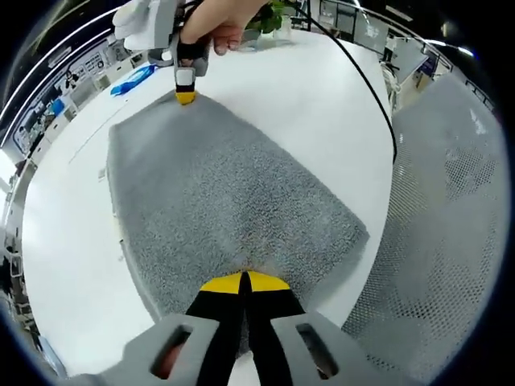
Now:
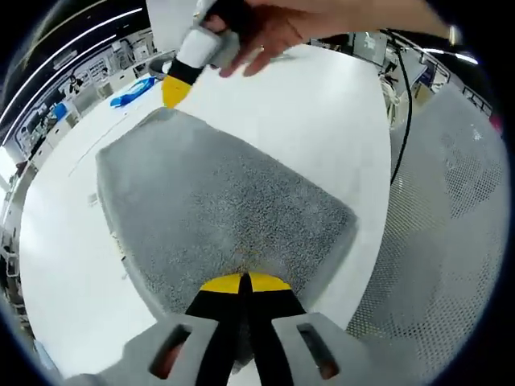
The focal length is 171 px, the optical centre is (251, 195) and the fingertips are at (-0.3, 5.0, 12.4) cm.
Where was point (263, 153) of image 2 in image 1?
[277, 147]
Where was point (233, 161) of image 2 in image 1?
[244, 152]
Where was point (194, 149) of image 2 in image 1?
[203, 134]
